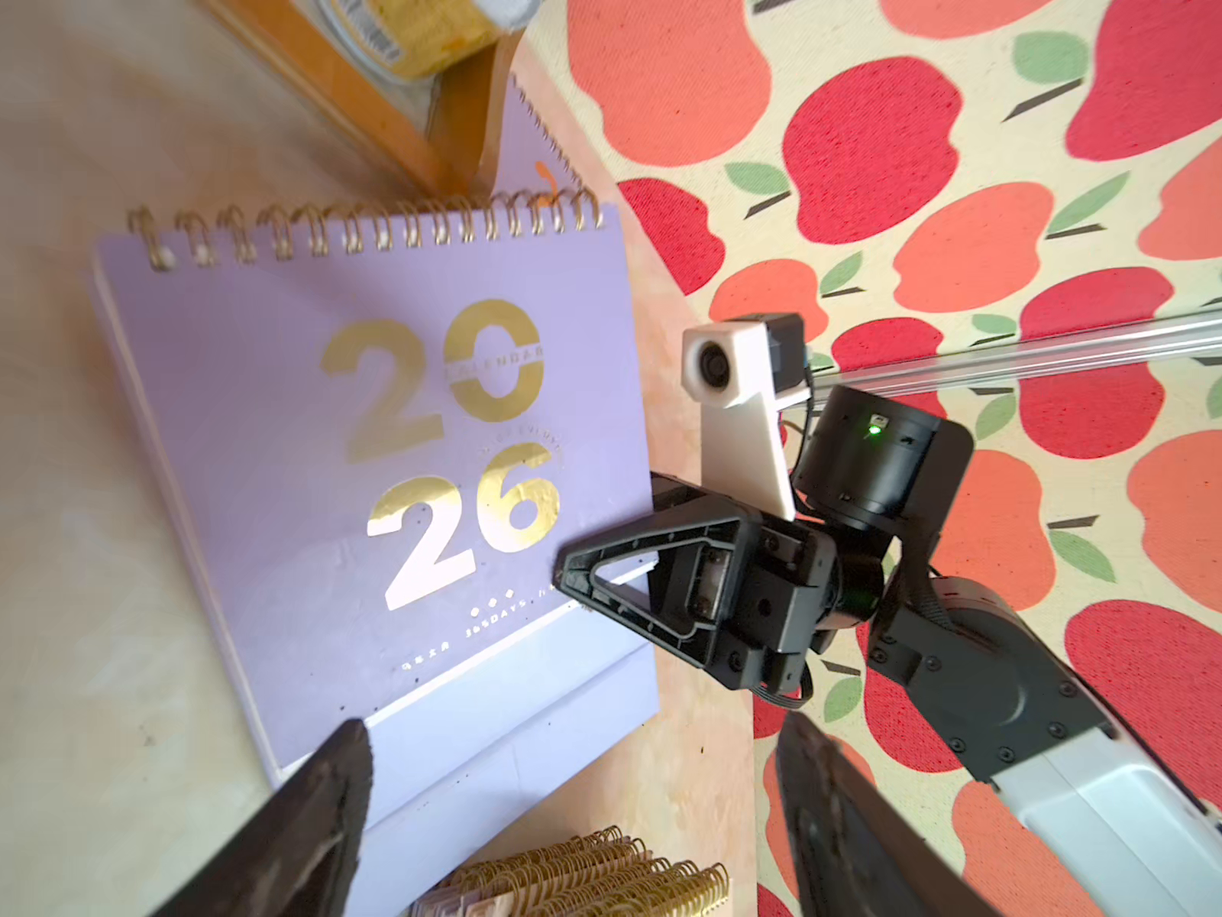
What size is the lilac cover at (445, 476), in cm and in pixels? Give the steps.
True size ≈ 14.3 cm
Edges: (170, 505), (646, 455)
Size in the image = √((646 − 170)² + (505 − 455)²) = 479 px
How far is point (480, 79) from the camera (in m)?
0.23
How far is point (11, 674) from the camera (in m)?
0.12
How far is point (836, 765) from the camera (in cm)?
7.7
